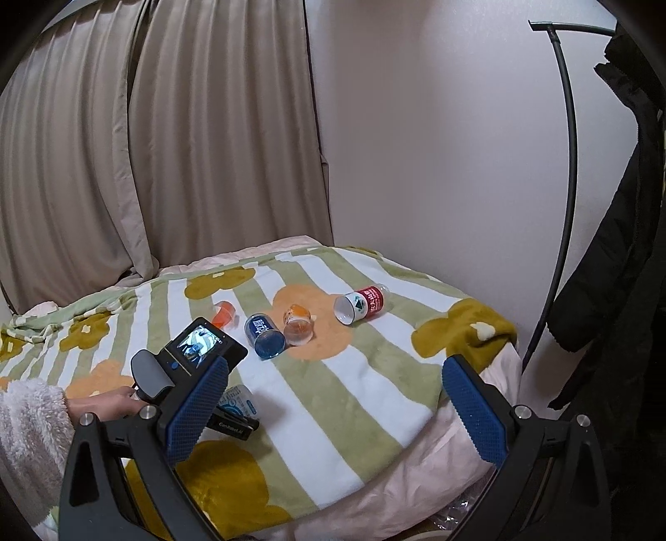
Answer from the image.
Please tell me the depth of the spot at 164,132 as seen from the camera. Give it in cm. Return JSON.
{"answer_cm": 85.1}
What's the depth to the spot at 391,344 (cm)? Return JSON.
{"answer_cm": 46.9}
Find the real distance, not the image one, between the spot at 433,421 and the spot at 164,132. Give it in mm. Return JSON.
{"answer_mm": 1420}
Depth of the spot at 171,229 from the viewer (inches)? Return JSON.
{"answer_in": 40.8}
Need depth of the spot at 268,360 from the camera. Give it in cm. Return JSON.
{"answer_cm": 46.8}
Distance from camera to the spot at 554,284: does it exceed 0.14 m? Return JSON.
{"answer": true}
